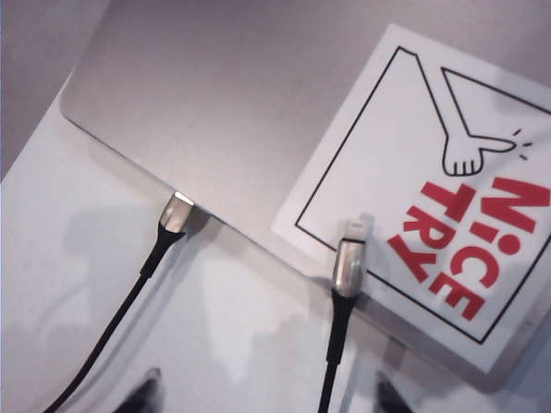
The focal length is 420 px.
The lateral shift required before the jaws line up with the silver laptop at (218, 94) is 1.1 inches left.
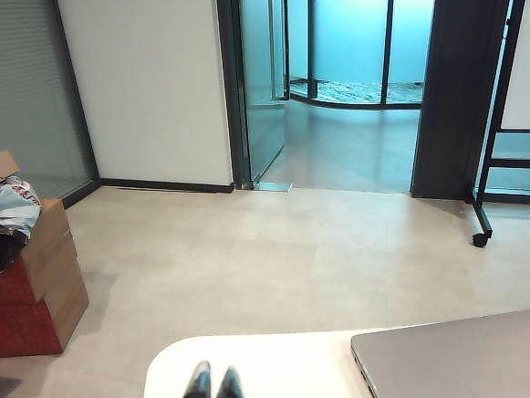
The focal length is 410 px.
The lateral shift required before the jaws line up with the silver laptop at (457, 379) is 7.2 inches right.
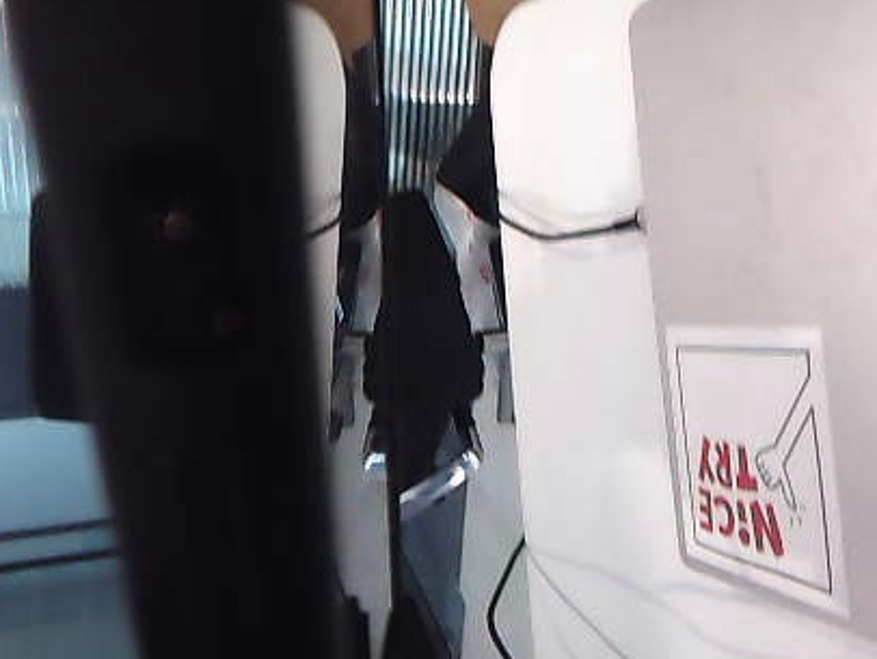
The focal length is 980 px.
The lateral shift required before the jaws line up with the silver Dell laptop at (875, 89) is 5.0 inches right.
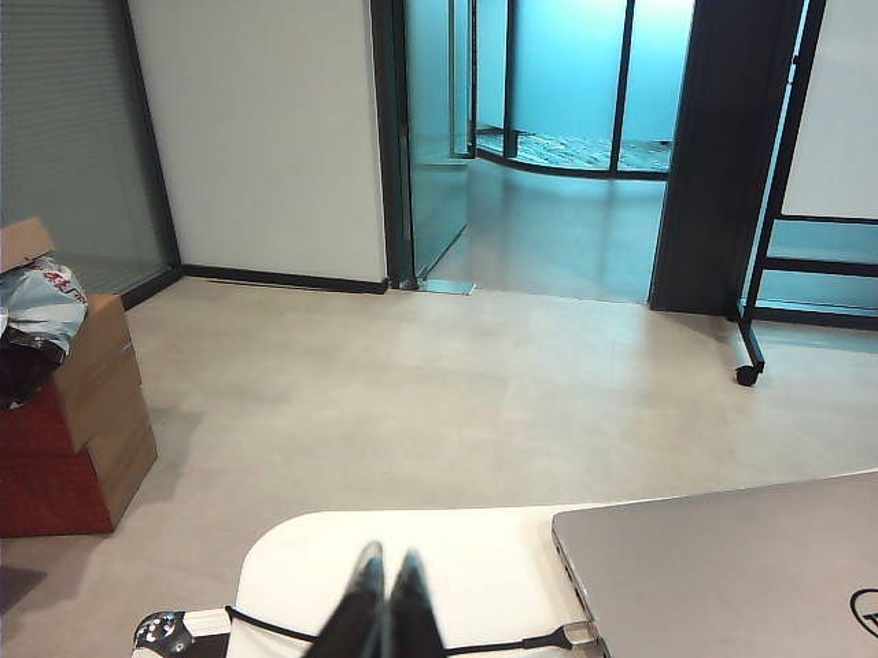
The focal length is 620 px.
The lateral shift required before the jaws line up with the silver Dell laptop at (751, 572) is 7.4 inches right.
